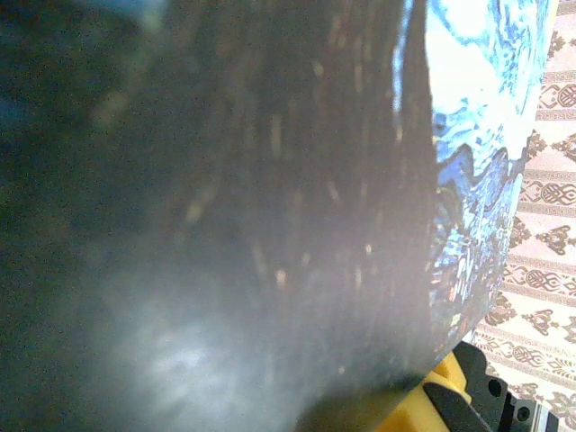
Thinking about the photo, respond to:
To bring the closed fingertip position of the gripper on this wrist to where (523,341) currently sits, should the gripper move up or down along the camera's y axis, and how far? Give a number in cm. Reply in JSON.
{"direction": "down", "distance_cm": 17.7}

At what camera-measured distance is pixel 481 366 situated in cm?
13.6

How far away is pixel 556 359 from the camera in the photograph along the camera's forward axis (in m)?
0.560

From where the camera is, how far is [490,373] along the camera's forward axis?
0.628 m

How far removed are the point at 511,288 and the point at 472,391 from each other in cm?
54.7

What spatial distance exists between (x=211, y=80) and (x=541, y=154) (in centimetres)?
63.1

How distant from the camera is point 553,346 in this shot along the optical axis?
21.99 inches

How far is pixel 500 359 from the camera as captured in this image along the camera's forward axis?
0.614 m

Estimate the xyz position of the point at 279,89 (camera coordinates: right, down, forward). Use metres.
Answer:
(-0.001, -0.013, 0.037)

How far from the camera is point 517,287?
57.7 cm

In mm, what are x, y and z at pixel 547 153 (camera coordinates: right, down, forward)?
(385, -95, 520)

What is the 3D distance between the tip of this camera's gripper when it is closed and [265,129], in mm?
72

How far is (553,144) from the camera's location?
1.687 ft

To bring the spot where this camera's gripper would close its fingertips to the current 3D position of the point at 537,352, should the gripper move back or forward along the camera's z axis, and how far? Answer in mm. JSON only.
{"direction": "forward", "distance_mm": 481}

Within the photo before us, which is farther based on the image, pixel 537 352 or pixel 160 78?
pixel 537 352

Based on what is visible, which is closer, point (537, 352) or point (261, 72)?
point (261, 72)

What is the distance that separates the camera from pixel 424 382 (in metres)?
0.065

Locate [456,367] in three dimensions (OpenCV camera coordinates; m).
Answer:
(0.061, 0.055, 0.128)

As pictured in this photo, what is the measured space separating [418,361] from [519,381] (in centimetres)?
69.9

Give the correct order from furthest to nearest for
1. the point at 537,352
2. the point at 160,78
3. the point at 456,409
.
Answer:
1. the point at 537,352
2. the point at 456,409
3. the point at 160,78

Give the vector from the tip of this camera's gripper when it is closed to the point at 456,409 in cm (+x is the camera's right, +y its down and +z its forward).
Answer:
(2.5, -0.3, -3.7)

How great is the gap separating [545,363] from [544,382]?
0.036m

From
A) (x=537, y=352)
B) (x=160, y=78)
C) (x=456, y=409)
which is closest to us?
(x=160, y=78)

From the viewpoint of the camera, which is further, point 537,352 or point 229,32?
point 537,352

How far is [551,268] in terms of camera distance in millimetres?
543
